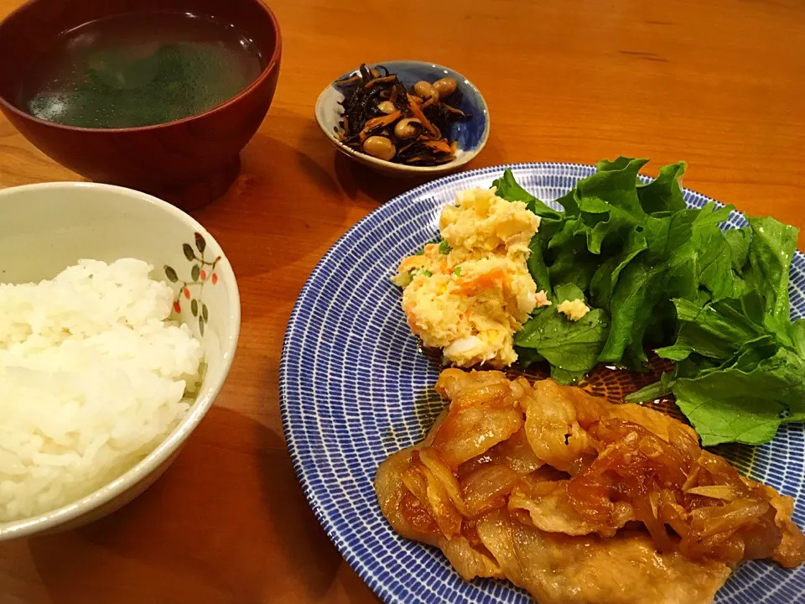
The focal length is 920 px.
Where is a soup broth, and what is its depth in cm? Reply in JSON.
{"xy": [139, 70], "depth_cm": 42.1}
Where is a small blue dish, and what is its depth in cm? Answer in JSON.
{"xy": [409, 77], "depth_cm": 50.0}
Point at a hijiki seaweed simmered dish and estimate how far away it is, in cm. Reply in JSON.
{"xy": [399, 117], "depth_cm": 46.7}
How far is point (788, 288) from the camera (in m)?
0.409
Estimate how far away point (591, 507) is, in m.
0.324
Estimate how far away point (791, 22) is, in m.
0.597
